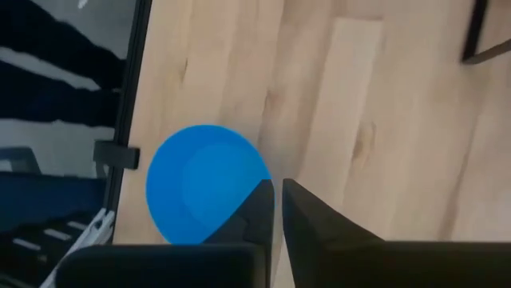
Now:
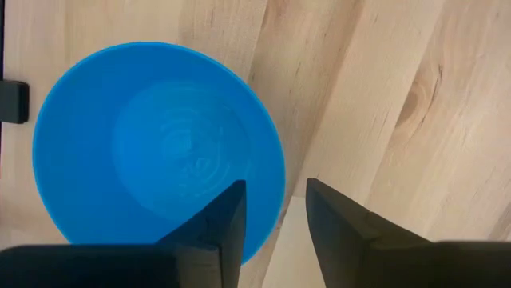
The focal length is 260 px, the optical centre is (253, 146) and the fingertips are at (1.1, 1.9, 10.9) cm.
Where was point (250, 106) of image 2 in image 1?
[255, 153]
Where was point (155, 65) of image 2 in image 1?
[206, 135]
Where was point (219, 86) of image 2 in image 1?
[240, 144]
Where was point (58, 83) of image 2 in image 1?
[158, 150]
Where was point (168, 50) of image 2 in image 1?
[212, 129]
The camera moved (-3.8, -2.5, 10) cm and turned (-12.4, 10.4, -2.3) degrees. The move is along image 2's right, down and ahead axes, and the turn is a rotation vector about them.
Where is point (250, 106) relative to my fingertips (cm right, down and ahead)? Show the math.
In image 1: (255, 153)
Lens distortion: small
Without the rotation = (255, 153) rotated by (12.4, -10.4, 2.3) degrees = (208, 95)
Disparity in x = 208 − 250 = -42 px
Pixels from centre = 208 − 253 = -45 px
Depth = (focal length × move right − pixels from centre × move ahead) / disparity = (260 × (-3.8) − (-45) × 10) / (-42) = (-988 − (-450)) / (-42) = -538 / (-42) = 12.8 cm
Right of the camera = (x − centre x) × depth / focal length = (250 − 253) × 12.8 / 260 = -0.1 cm
Down from the camera = (y − centre y) × depth / focal length = (106 − 146) × 12.8 / 260 = -2.0 cm
From the fingertips = (right, down, depth) − fingertips = (-0.1, -2.0, 12.8) − (1.1, 1.9, 10.9) = (-1.2, -3.9, 1.9) cm
Would closing now pinch that exact spot? no
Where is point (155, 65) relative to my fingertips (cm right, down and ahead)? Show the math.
In image 1: (206, 135)
Lens distortion: small
Without the rotation = (206, 135) rotated by (12.4, -10.4, 2.3) degrees = (154, 72)
Disparity in y = 72 − 65 = 7 px, too small to triangulate
Depth ≈ 13.0 cm
Right of the camera = (x − centre x) × depth / focal length = (155 − 253) × 13.0 / 260 = -4.9 cm
Down from the camera = (y − centre y) × depth / focal length = (65 − 146) × 13.0 / 260 = -4.0 cm
From the fingertips = (right, down, depth) − fingertips = (-4.9, -4.0, 13.0) − (1.1, 1.9, 10.9) = (-6.0, -5.9, 2.1) cm
Would closing now pinch that exact spot? no
